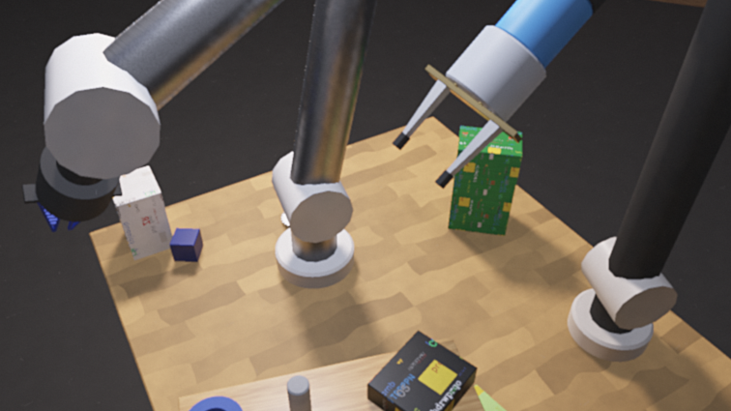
- the cube at (187, 245) distance from the box at (422, 385): 0.520 meters
- distance from camera to the cube at (187, 245): 0.969 meters
- distance camera to the box at (422, 385): 0.584 meters
- the surface at (339, 137)/the surface at (702, 286) farther from lens: The surface at (702, 286)
- depth reading for the surface at (565, 102): 2.697 meters
- the surface at (192, 101) or the surface at (342, 42) in front: The surface at (342, 42)
